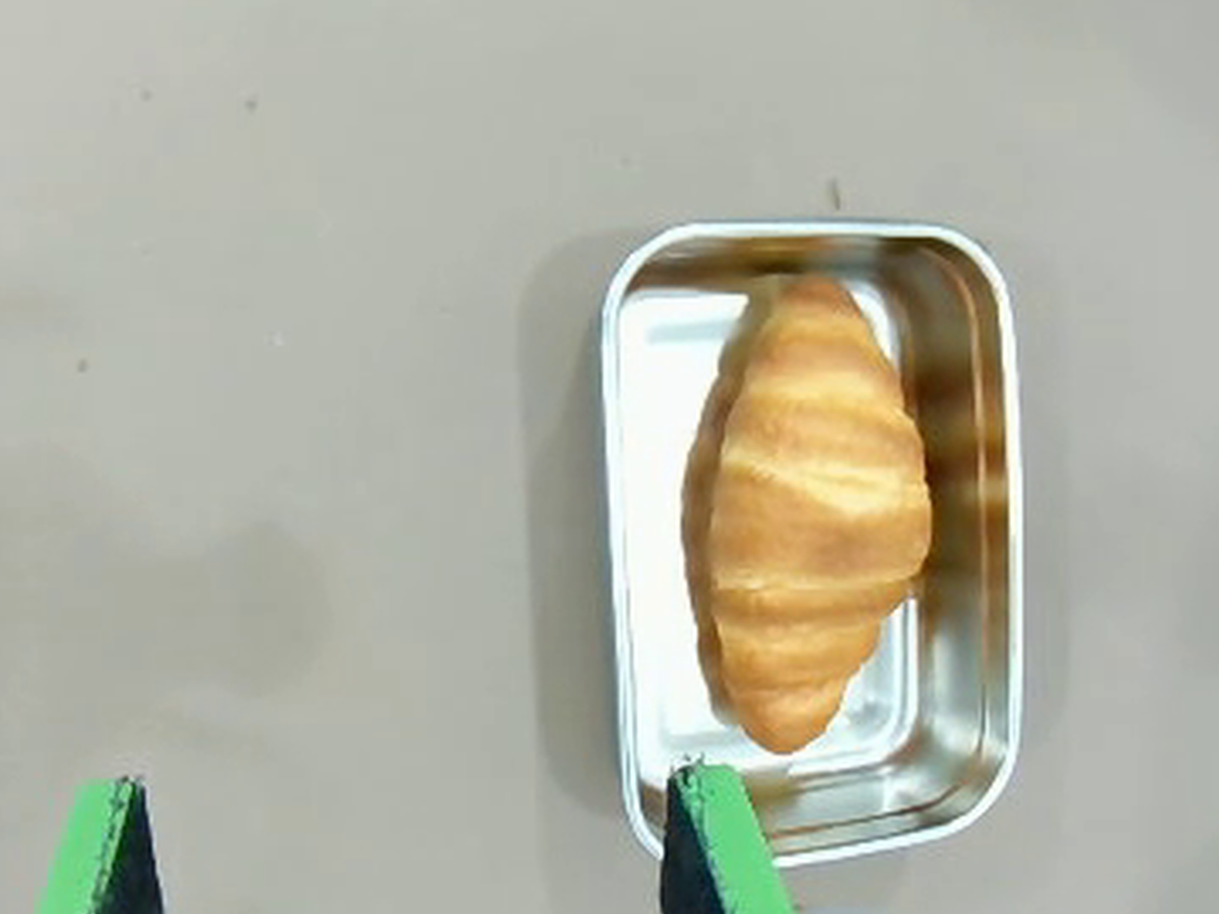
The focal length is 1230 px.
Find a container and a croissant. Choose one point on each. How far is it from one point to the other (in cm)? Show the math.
Container: at (912, 759), depth: about 39.1 cm
Croissant: at (807, 506), depth: about 34.6 cm
Offset across the image: about 10.0 cm
Depth offset = 39.1 - 34.6 = 4.5 cm
Total distance = sqrt(offset across the image^2 + depth offset^2) = sqrt(10.0^2 + 4.5^2) = 11.0 cm
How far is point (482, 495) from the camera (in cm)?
37.9
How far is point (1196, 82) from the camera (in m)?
0.402
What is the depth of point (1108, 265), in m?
0.402
